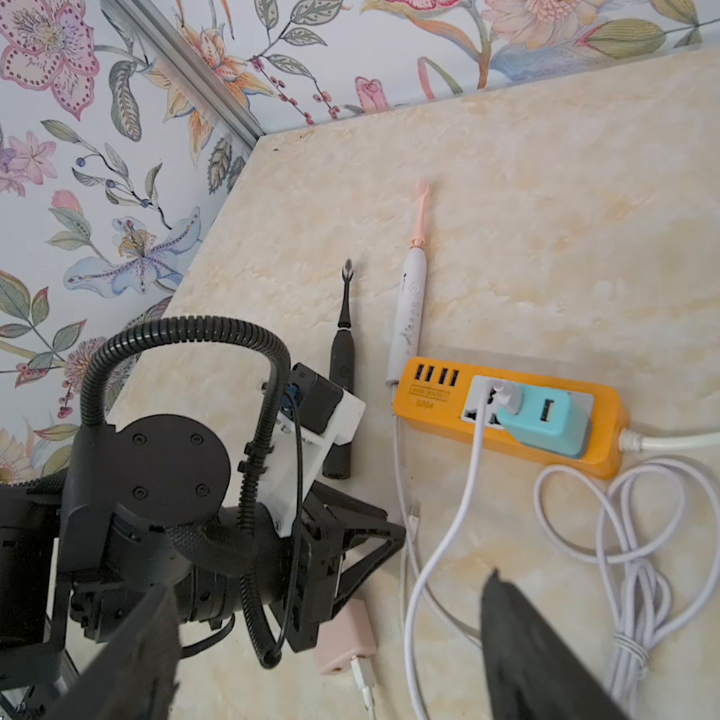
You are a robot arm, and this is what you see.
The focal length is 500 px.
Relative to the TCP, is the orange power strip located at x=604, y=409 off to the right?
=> Yes
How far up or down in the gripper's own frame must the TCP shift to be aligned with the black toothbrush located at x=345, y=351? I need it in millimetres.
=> Down by 137 mm
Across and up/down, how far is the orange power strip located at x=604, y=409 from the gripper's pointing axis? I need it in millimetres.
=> Right by 166 mm / down by 88 mm
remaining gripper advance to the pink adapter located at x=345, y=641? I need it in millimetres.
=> 163 mm
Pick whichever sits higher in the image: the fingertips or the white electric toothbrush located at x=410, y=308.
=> The white electric toothbrush located at x=410, y=308
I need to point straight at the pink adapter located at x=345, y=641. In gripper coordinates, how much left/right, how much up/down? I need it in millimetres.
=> Right by 8 mm / down by 250 mm
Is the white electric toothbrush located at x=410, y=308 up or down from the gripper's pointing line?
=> Down
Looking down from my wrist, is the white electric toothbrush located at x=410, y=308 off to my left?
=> No
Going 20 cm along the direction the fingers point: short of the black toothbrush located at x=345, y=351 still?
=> Yes
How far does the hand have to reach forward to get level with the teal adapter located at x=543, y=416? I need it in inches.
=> 6.9 in
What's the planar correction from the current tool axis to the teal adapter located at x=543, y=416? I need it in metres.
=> Right by 0.119 m / down by 0.079 m
